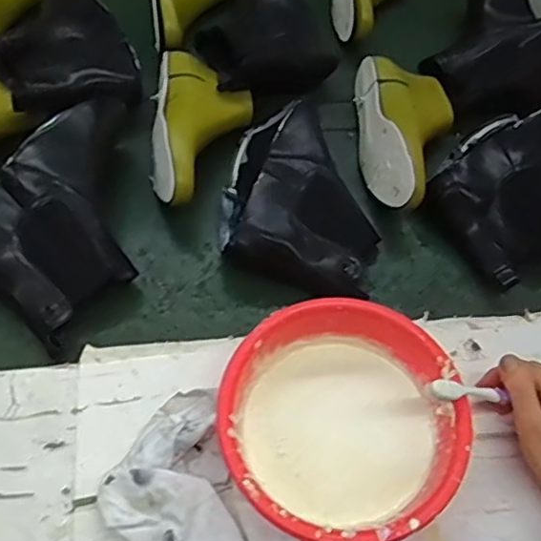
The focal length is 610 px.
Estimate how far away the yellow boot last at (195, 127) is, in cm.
69.6
